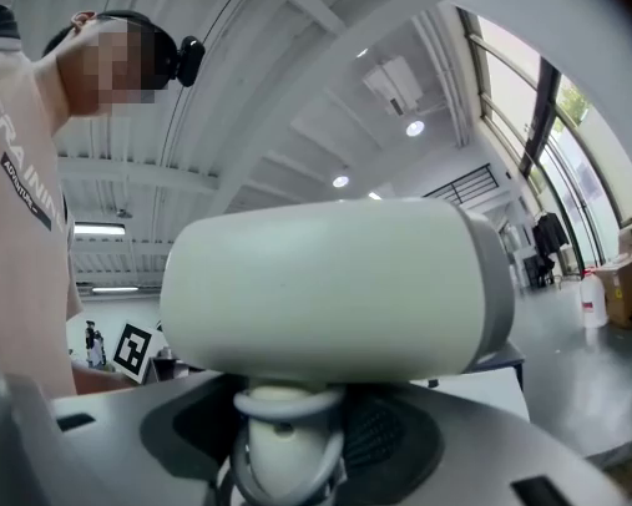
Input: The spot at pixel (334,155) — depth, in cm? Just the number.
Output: 587.0
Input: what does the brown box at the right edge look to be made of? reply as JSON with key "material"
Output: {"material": "cardboard"}
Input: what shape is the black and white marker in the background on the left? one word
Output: square
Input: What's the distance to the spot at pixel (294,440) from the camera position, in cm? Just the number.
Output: 5.6
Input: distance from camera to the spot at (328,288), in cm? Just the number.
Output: 5.5
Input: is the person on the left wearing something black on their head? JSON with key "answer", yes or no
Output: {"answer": "yes"}
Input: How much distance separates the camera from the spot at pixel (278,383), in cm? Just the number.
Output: 6.4
